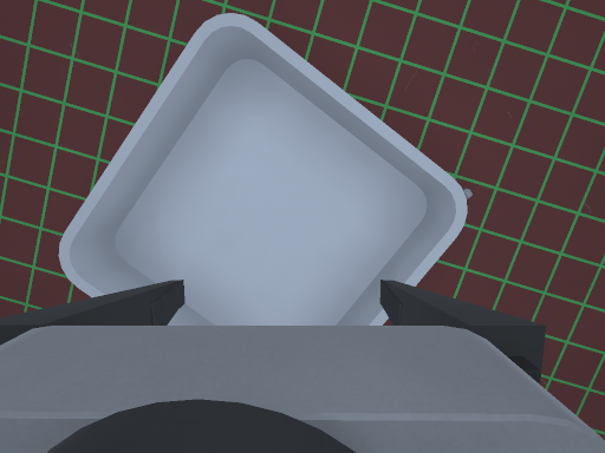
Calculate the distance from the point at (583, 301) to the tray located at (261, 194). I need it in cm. distance from the point at (583, 301) to the tray located at (261, 194) is roughly 23.3 cm
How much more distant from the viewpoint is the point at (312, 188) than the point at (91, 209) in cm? Compared with the point at (91, 209), the point at (312, 188) is farther from the lens by 3.7 cm.
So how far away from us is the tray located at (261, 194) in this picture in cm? Measured from the camera, the tray located at (261, 194) is 20.7 cm away.
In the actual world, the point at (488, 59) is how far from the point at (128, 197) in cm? As the crow flies, the point at (488, 59) to the point at (128, 197) is 24.2 cm.
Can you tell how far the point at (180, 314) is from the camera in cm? Looking through the camera, the point at (180, 314) is about 20.4 cm away.
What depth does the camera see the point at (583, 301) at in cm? The point at (583, 301) lies at roughly 21.5 cm from the camera.
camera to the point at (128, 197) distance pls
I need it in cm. From the viewpoint of this photo, the point at (128, 197) is 19.5 cm away.
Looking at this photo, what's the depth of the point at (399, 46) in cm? The point at (399, 46) lies at roughly 19.6 cm from the camera.
